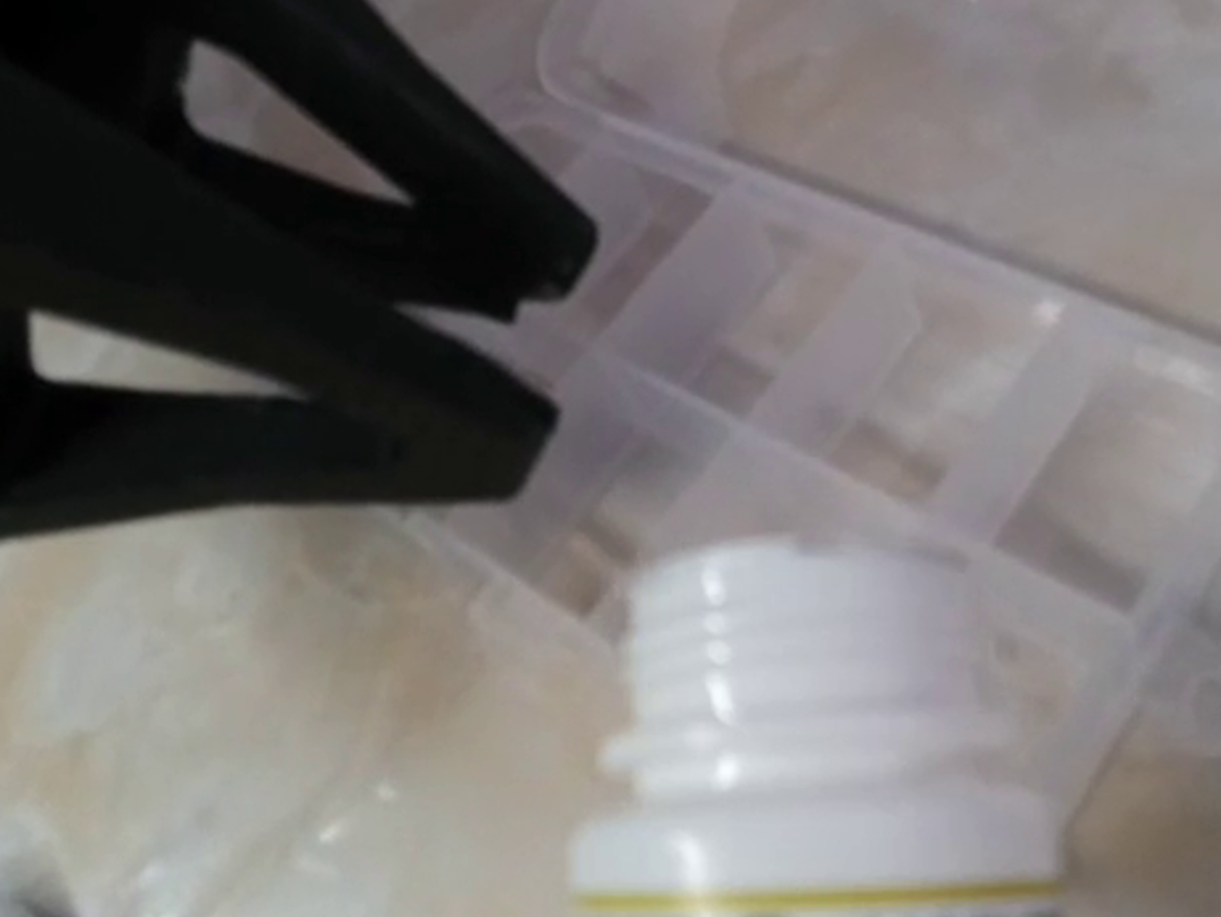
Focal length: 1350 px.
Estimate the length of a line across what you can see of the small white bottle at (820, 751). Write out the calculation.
True size ≈ 2.6 cm
Edges: (606, 751), (997, 751)
Apparent size = 997 - 606 = 391 px
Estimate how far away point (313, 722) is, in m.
0.17
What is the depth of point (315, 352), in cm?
12.9
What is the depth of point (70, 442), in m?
0.14
